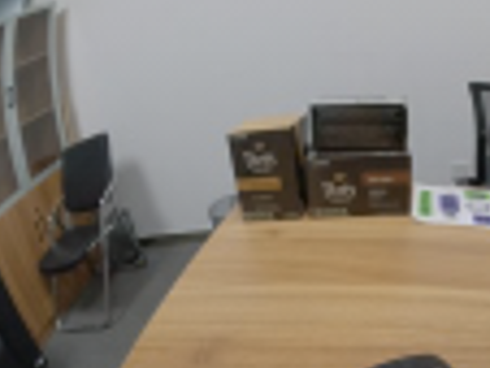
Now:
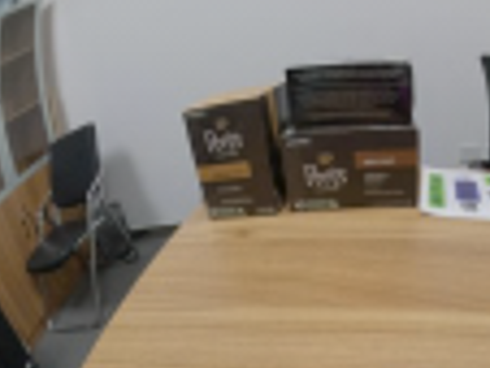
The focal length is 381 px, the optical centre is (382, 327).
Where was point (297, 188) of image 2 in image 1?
[316, 199]
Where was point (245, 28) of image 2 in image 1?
[253, 48]
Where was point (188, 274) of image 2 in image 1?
[232, 262]
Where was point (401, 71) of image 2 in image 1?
[399, 110]
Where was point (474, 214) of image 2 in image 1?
[454, 221]
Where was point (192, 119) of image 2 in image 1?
[235, 140]
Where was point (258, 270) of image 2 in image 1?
[289, 259]
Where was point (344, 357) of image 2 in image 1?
[357, 314]
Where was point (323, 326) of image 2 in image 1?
[341, 296]
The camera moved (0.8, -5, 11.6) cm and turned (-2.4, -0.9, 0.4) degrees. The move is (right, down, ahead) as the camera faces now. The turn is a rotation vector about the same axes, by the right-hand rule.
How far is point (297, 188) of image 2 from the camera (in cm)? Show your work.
In image 1: (316, 199)
Lens distortion: too large to triangulate
Depth ~ 39.7 cm
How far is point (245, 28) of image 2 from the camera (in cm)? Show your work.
In image 1: (253, 48)
Lens distortion: too large to triangulate
Depth ~ 112.2 cm
